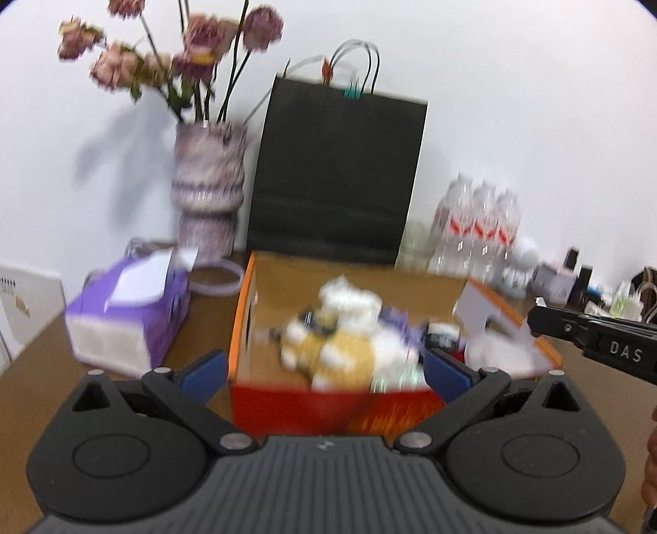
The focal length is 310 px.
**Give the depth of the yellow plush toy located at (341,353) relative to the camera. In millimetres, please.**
251 millimetres

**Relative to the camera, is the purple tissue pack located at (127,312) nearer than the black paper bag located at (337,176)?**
Yep

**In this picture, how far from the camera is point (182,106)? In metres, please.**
0.386 metres

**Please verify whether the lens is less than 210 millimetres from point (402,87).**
Nope

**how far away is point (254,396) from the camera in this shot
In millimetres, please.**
184 millimetres

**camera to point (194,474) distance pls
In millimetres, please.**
45 millimetres

